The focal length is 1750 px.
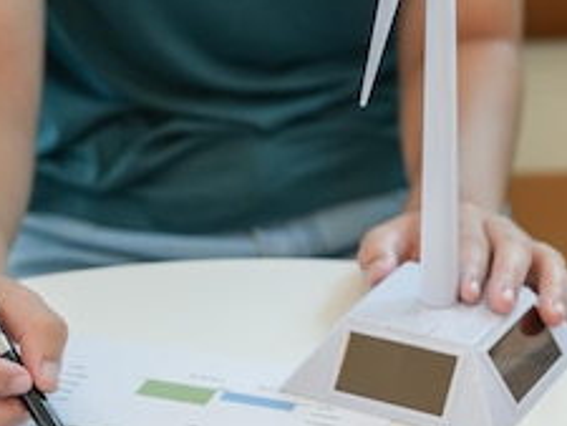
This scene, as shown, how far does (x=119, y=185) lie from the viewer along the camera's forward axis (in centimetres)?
143

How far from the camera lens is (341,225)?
143 centimetres

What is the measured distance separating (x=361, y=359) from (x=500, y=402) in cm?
8

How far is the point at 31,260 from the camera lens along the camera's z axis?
1422mm

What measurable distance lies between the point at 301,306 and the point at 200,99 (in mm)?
375

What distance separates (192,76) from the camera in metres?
1.40

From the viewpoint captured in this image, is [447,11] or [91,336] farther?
[91,336]

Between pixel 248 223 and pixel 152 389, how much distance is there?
46 cm

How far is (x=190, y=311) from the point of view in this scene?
1093 mm

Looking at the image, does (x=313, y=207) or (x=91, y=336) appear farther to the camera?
(x=313, y=207)

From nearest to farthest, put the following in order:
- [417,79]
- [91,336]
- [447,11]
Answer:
[447,11] < [91,336] < [417,79]

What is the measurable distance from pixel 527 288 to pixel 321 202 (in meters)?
0.43

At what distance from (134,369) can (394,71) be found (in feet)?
1.69

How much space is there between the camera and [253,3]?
1379mm

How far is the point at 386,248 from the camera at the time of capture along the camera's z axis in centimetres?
108

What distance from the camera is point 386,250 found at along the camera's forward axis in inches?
42.4

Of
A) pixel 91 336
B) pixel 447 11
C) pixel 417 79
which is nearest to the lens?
pixel 447 11

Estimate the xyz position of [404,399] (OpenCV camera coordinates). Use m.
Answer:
(0.07, 0.10, 0.95)

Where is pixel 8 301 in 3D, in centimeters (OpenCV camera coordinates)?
(-15, 5, 98)

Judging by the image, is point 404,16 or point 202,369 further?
point 404,16

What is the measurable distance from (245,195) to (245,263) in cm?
26

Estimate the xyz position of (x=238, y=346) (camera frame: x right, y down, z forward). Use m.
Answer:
(-0.03, 0.08, 1.04)

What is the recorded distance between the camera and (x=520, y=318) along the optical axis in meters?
0.99
